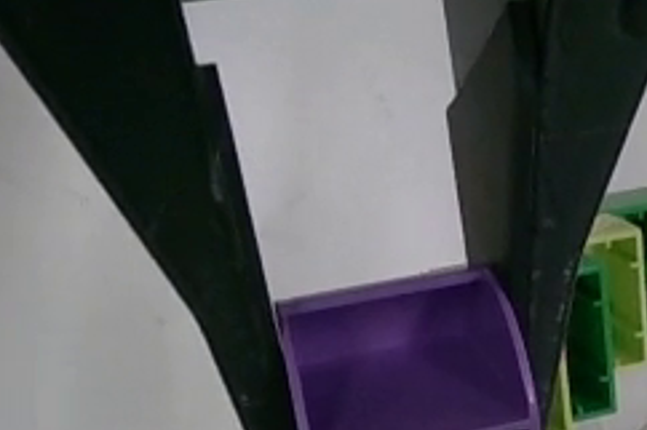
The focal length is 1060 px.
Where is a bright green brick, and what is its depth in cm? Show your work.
Pixel: (616, 239)
Edges: (612, 216), (623, 363)
Size in pixels = √((623 − 612)² + (363 − 216)²) = 147 px
Real size ≈ 3.4 cm
Depth = focal length × real size ÷ size in pixels = 1060 × 3.4 ÷ 147 = 24.5 cm
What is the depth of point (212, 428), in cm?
43.3
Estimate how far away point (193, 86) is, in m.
0.115
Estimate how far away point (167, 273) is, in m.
0.133
